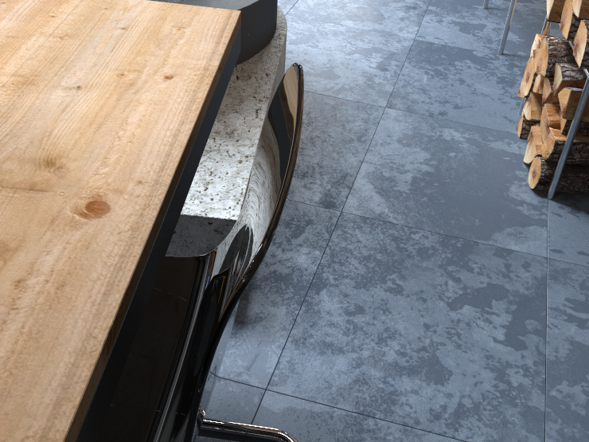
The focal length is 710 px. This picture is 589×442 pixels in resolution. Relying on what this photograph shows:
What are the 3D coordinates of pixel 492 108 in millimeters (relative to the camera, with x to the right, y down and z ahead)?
(754, -428, 2668)

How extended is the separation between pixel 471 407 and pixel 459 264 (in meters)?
0.49

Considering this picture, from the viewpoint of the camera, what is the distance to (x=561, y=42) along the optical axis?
7.21 feet

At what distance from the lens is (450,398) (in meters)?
1.53

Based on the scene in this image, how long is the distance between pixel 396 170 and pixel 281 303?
742 millimetres

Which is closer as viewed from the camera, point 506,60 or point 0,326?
point 0,326

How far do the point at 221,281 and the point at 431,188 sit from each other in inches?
49.8

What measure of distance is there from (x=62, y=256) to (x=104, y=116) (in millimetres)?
292

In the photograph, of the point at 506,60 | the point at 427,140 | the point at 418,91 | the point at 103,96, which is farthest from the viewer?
the point at 506,60

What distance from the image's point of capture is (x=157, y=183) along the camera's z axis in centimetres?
85

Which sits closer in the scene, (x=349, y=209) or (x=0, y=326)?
(x=0, y=326)

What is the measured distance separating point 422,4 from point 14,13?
8.72ft

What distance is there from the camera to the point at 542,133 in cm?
225

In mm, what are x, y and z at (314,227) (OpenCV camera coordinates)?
(56, 18, 1997)

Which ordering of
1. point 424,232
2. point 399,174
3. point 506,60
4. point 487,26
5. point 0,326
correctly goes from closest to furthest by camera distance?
point 0,326, point 424,232, point 399,174, point 506,60, point 487,26

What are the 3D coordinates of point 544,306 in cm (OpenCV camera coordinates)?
(65, 22, 179)

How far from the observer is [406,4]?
3.51 metres

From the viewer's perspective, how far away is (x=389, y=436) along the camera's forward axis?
4.72 feet

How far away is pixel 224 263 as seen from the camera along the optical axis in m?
1.10

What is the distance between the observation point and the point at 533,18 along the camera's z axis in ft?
11.4

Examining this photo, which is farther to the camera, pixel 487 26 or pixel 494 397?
pixel 487 26

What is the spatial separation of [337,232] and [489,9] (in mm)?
2085

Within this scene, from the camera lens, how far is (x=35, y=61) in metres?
1.08
